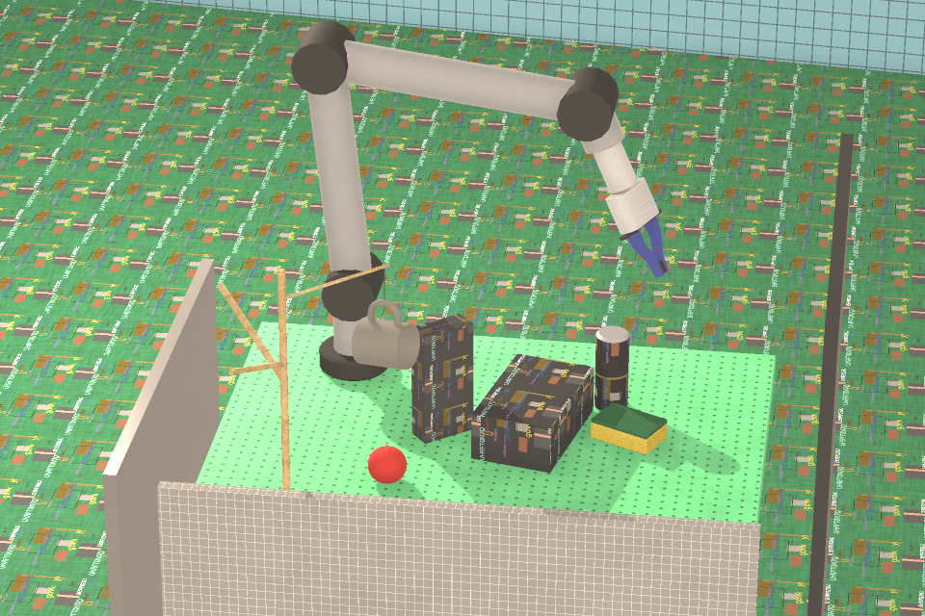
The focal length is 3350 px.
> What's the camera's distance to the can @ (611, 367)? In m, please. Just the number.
5.26
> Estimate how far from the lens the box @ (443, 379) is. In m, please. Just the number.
5.18
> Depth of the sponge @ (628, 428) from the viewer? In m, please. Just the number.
5.19
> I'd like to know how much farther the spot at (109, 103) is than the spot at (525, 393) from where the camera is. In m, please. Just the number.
2.73
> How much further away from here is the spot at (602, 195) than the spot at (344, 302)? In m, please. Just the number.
2.14
